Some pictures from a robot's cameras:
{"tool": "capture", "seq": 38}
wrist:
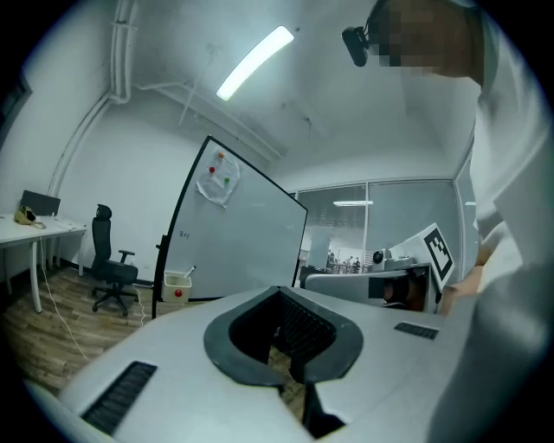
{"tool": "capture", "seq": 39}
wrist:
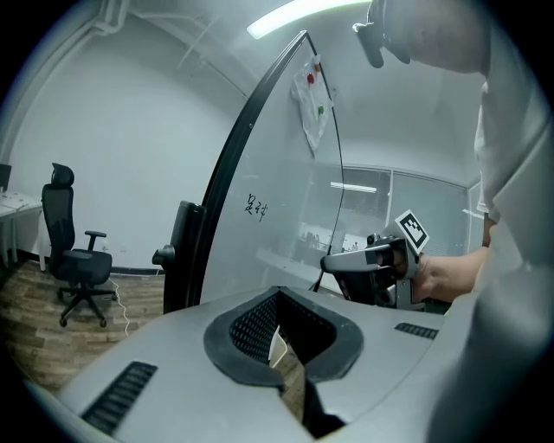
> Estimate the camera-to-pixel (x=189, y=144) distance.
roughly 5 feet
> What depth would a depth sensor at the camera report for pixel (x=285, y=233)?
roughly 1 foot
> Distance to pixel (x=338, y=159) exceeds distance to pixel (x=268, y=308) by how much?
roughly 2 feet
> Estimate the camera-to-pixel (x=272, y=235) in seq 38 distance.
roughly 3 feet
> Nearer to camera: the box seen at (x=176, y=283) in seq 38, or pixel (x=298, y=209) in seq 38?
the box seen at (x=176, y=283) in seq 38
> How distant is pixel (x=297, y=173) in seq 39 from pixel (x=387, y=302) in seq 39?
roughly 1 foot
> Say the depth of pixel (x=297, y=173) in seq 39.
roughly 1 foot
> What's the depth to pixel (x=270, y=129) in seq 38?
roughly 8 feet
